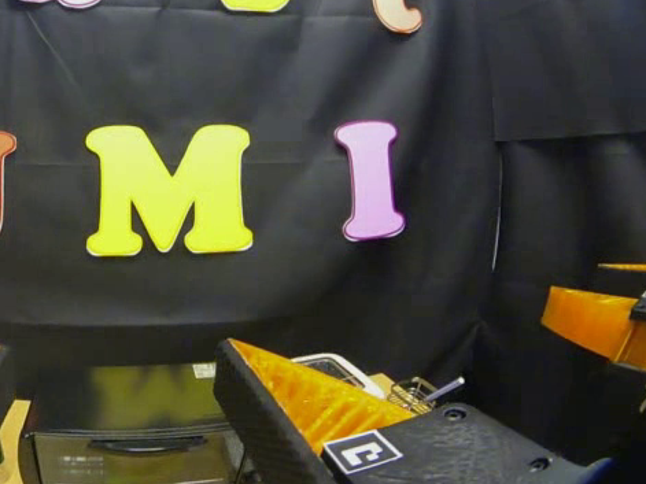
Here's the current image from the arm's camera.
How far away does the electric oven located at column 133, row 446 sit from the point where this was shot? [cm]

41.3 centimeters

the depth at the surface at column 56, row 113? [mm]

650 millimeters

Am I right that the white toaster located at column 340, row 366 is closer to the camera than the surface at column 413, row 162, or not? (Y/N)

Y

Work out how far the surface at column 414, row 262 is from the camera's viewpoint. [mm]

1068 millimeters

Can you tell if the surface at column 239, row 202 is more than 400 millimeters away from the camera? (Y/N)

Y

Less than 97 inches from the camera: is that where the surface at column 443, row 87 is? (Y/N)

Y

